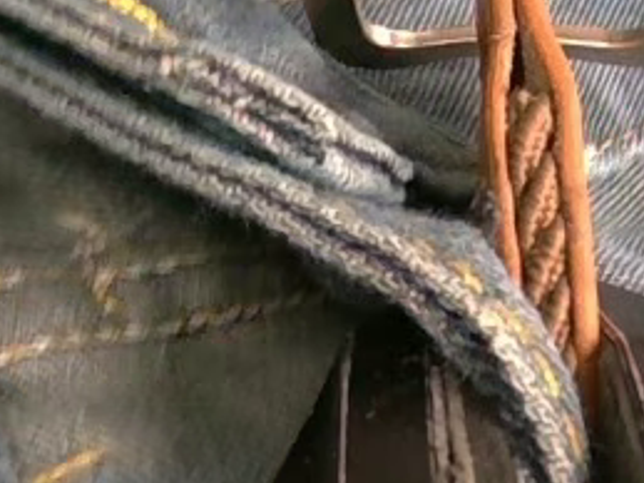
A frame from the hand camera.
The actual distance between pixel x=506, y=220 and pixel x=356, y=247 is close to 0.012 metres.
Looking through the camera, pixel x=297, y=339 is about 0.103 metres away.
Pixel x=431, y=56 is more remote from the camera than pixel x=588, y=412 by 0.052 metres.
Between pixel x=90, y=300 and pixel x=297, y=339, the distance is 0.021 metres.
Along the camera's viewing axis, pixel x=506, y=220 is 0.076 metres out.
Of pixel x=595, y=292 and pixel x=90, y=300, the shallower in depth is pixel x=595, y=292.
The camera sees pixel x=356, y=247 at a depth of 0.076 metres.
